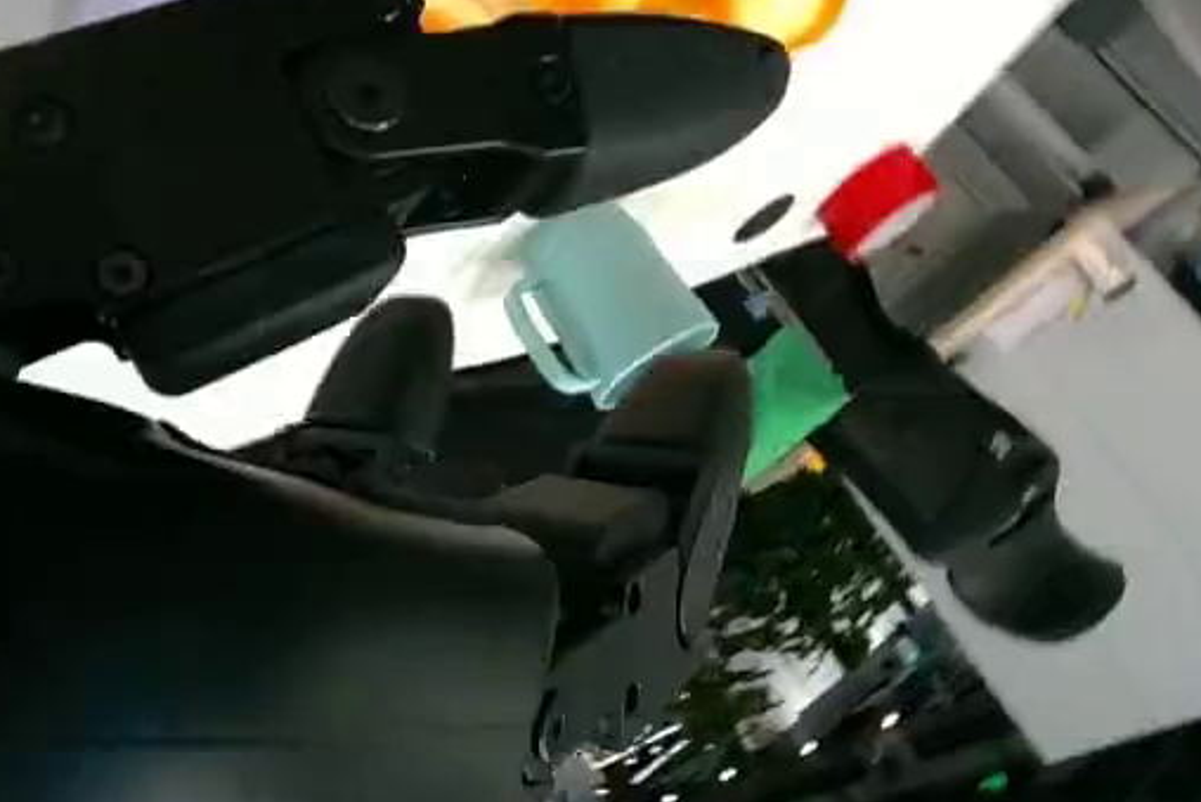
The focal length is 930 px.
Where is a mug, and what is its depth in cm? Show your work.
Location: (601, 282)
Edge pixels: (526, 347), (664, 259)
Size in the image = sqrt((664 - 526)**2 + (347 - 259)**2) = 164 px
Actual size ~ 8.5 cm
Distance from the camera = focal length * actual size / size in the image = 930 * 8.5 / 164 = 48.2 cm
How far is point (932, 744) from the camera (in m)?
4.830
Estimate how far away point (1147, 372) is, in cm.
200.6
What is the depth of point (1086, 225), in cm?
179.6
